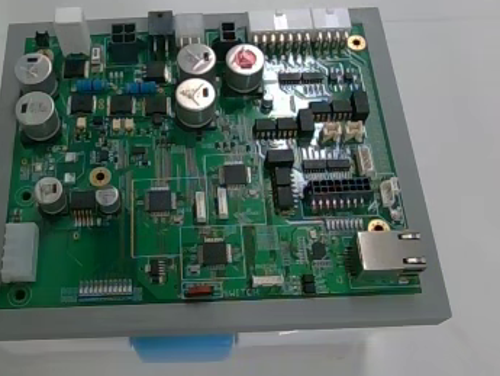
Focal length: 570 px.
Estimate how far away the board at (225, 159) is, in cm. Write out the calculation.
True span: about 16.9 cm
Endpoints: (12, 169), (390, 153)
Span in pixels = sqrt((390 - 12)^2 + (169 - 153)^2) = 378 px
Distance from the camera = focal length * true span / span in pixels = 570 * 16.9 / 378 = 25.5 cm
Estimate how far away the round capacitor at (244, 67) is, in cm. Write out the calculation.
True span: about 2.2 cm
Endpoints: (244, 44), (244, 92)
Span in pixels = 92 - 44 = 48 px
Distance from the camera = focal length * true span / span in pixels = 570 * 2.2 / 48 = 26.1 cm
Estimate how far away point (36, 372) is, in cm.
36.0
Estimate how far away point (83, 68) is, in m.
0.277
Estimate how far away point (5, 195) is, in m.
0.251
